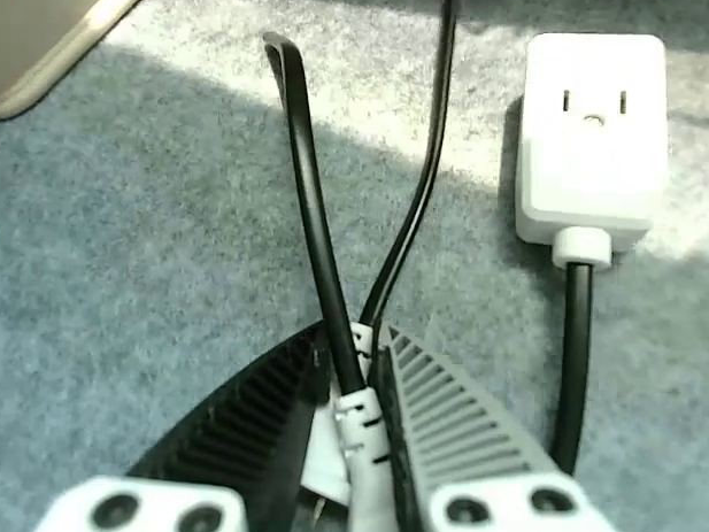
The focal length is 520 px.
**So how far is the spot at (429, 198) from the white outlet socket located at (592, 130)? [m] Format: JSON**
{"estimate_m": 0.048}

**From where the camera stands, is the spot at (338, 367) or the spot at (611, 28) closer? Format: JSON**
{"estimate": "spot at (338, 367)"}

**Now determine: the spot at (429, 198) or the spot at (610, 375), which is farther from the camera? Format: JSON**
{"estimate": "spot at (429, 198)"}

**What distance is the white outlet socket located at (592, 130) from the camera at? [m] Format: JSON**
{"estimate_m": 0.130}

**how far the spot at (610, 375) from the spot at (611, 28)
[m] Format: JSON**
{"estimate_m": 0.105}

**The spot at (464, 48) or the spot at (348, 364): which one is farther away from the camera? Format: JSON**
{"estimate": "spot at (464, 48)"}

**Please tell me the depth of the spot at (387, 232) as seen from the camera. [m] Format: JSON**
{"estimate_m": 0.161}

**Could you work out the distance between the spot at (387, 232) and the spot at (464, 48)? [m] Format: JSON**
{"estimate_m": 0.066}

